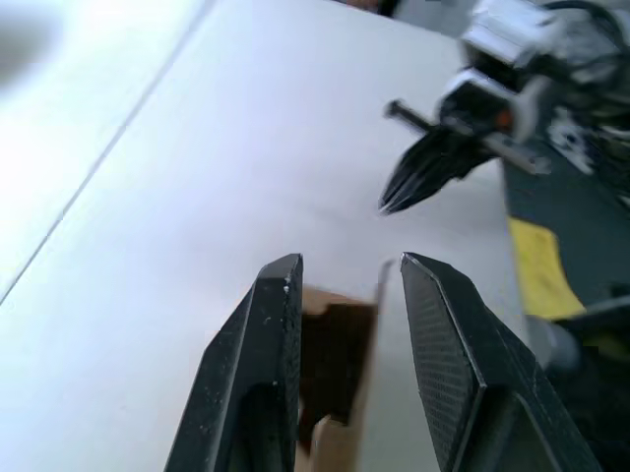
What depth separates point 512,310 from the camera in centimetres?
32.0

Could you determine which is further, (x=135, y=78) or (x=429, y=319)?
(x=135, y=78)

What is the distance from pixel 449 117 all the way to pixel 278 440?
0.223 metres

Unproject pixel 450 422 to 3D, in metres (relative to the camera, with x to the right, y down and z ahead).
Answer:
(0.024, 0.033, 0.067)

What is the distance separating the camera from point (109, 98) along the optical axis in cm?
34.3

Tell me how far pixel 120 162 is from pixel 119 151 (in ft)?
0.039

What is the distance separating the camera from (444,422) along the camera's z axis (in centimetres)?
6.9

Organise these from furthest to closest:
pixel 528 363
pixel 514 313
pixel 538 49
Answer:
pixel 514 313 > pixel 538 49 > pixel 528 363

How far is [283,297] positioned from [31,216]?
0.951ft

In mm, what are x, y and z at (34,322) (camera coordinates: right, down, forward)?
(-186, 58, 254)

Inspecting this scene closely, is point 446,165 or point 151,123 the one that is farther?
point 151,123

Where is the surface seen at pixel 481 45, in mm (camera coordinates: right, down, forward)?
(96, -109, 221)

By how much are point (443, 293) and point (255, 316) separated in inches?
1.38

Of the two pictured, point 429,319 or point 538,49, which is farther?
point 538,49

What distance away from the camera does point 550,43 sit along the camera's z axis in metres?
0.219

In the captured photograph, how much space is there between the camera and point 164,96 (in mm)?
362

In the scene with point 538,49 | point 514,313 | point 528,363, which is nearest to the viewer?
point 528,363

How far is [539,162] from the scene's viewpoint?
0.782 feet

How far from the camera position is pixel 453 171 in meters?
0.253

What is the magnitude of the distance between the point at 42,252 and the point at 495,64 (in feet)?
1.078

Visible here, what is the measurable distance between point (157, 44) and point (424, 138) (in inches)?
11.93

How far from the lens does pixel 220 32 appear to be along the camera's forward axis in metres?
0.433

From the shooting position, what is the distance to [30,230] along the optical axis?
0.275 m
